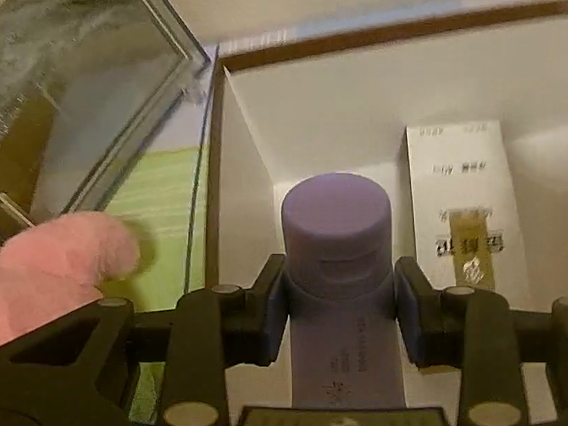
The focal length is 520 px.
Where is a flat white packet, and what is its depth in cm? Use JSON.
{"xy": [459, 186], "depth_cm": 28.3}
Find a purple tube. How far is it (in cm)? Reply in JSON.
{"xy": [335, 256], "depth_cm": 11.7}
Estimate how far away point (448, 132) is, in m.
0.306
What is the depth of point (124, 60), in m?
0.353
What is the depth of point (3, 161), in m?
0.278
